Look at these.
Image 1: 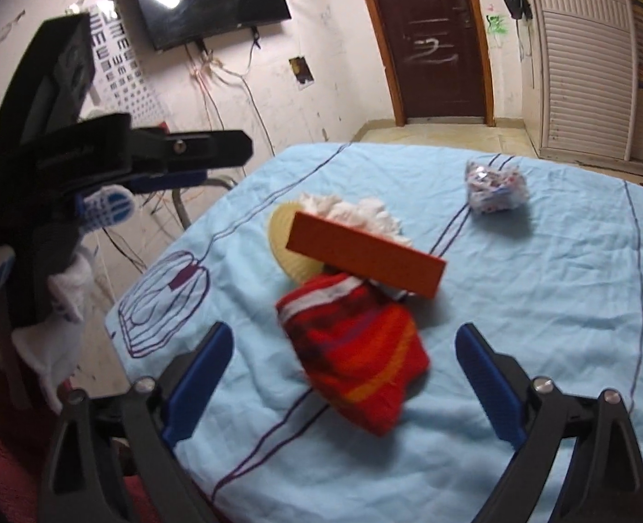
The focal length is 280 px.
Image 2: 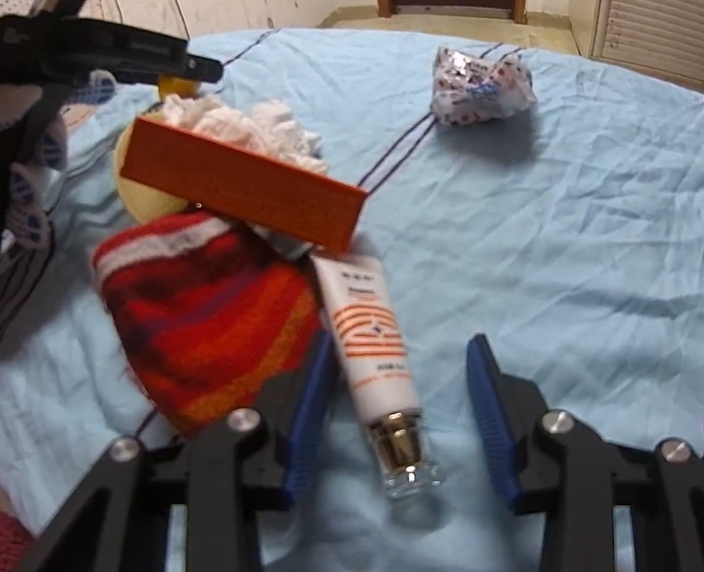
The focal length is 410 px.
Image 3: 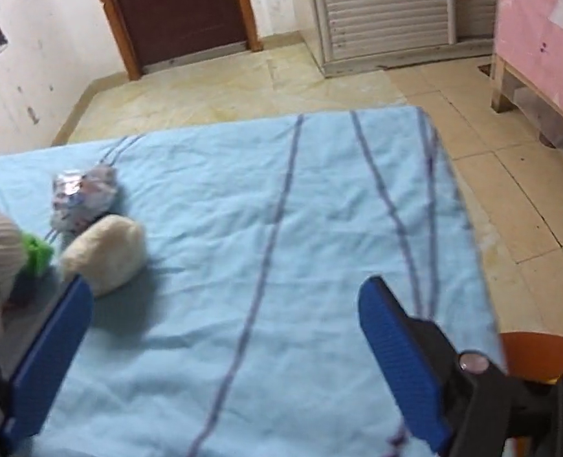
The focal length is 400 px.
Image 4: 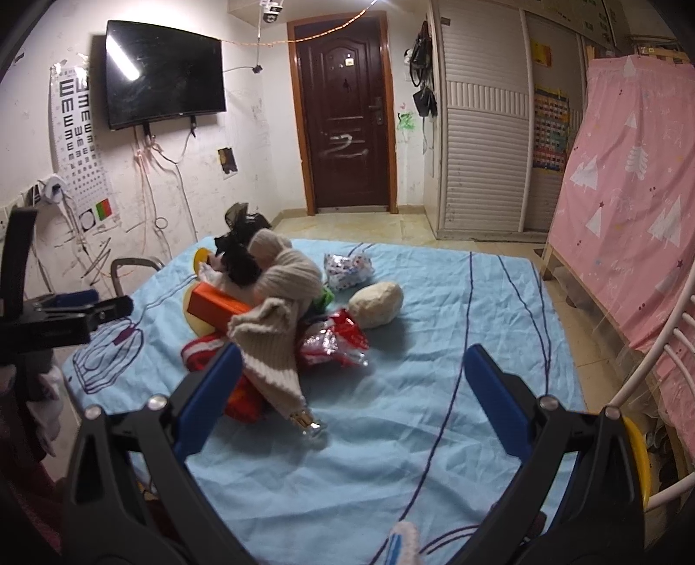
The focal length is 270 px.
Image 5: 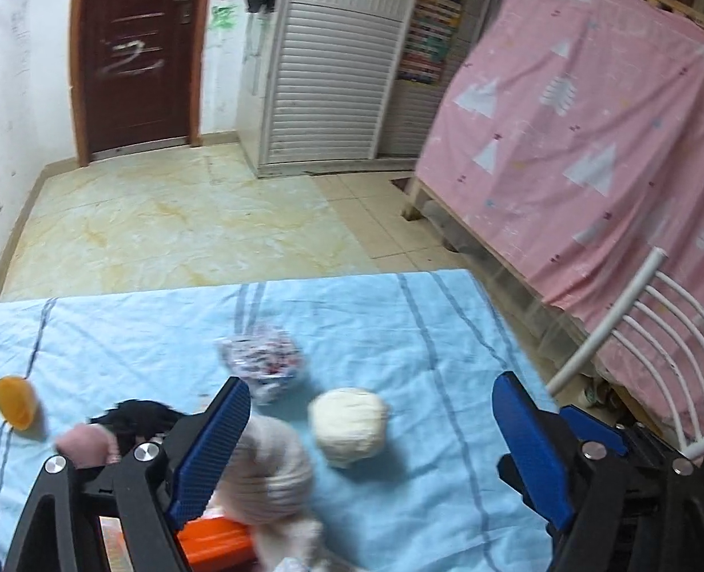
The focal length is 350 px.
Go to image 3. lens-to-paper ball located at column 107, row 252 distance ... 18.9 cm
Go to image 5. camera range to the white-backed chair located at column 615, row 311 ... 51.2 cm
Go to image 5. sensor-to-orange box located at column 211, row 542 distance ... 13.1 cm
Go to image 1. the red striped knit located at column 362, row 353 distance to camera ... 12.5 cm
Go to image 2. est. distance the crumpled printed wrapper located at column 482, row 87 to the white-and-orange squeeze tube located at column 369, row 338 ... 13.5 cm
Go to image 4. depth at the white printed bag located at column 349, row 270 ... 29.3 cm
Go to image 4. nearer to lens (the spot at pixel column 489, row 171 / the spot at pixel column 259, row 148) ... The spot at pixel column 489, row 171
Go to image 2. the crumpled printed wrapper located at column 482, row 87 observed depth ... 17.1 cm
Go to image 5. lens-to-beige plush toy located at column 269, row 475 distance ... 14.4 cm
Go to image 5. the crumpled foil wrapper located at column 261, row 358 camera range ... 24.4 cm
